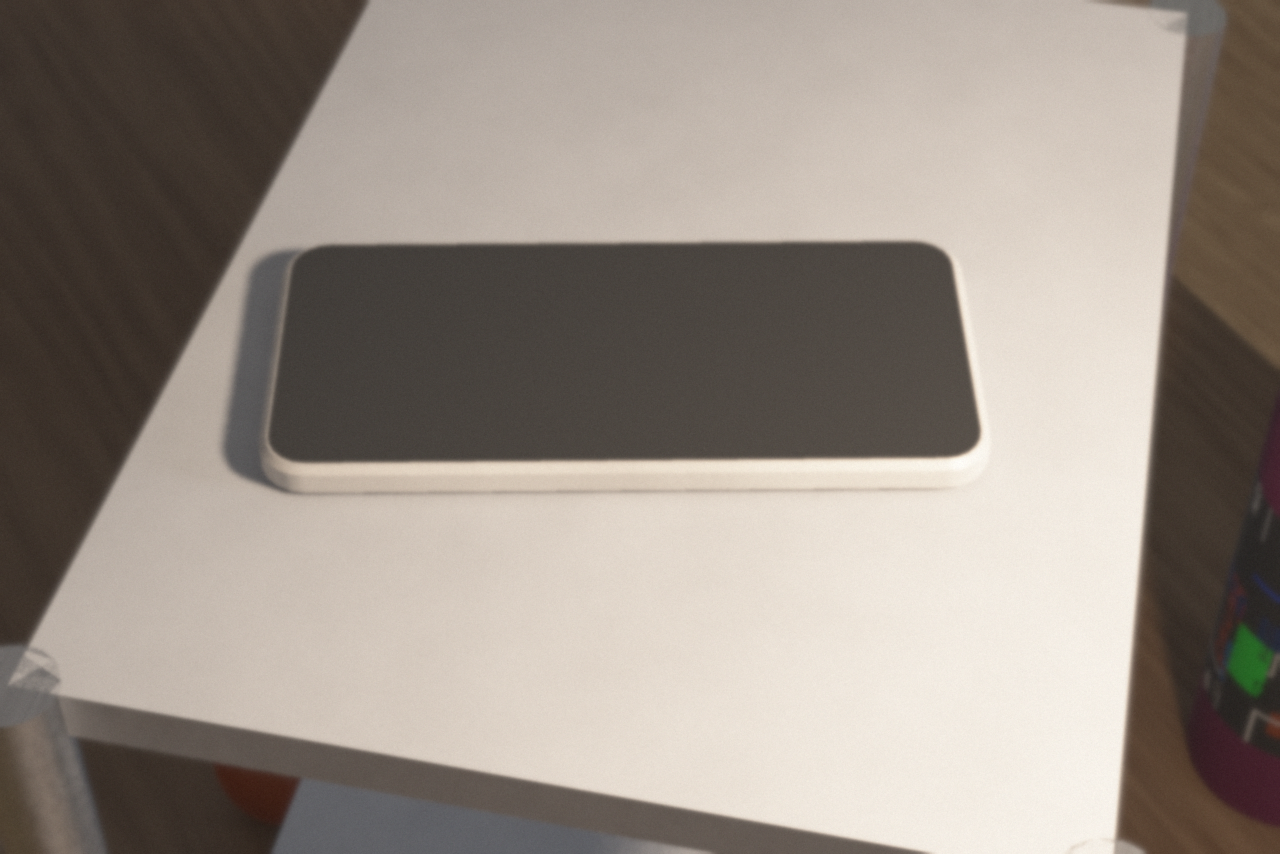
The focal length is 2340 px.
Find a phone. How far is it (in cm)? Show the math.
Pixel: (623, 367)
Endpoints: (269, 368), (976, 362)
Size in the image = √((976 - 269)² + (368 - 362)²) = 707 px
Actual size ≈ 15.1 cm
Distance = focal length × actual size / size in the image = 2340 × 15.1 / 707 = 50.0 cm
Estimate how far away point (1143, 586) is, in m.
0.980
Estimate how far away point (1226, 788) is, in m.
0.895
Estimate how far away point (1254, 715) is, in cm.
86.1
